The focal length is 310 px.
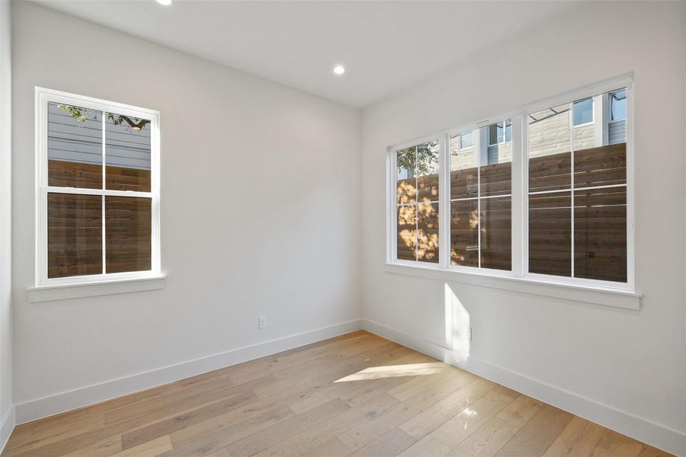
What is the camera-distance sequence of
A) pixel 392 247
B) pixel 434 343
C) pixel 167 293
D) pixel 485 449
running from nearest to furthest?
pixel 485 449 < pixel 167 293 < pixel 434 343 < pixel 392 247

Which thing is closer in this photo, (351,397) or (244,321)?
(351,397)

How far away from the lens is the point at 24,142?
2174 millimetres

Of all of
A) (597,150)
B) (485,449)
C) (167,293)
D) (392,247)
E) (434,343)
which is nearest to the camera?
(485,449)

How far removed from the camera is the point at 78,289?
7.70ft

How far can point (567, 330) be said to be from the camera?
7.52ft

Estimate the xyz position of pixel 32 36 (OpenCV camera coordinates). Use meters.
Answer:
(-2.22, -1.38, 2.20)

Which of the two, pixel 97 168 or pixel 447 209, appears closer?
pixel 97 168

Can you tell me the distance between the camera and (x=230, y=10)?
2.27m

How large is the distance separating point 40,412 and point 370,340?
2.93 m

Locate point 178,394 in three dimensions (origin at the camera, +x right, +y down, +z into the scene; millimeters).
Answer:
(-1360, 1379, 2539)

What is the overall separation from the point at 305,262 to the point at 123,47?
8.48 ft

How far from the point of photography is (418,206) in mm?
3596

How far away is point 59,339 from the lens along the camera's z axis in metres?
2.29

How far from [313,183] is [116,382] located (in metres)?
2.63

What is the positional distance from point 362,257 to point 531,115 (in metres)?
2.48

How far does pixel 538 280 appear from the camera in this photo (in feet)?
8.16

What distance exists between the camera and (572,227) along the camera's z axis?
238cm

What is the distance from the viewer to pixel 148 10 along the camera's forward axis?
2281 mm

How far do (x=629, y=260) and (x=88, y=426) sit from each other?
390 cm

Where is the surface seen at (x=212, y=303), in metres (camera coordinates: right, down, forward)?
(-1.27, 0.73, 2.97)

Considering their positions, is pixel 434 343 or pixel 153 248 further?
pixel 434 343

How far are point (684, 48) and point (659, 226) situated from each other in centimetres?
107
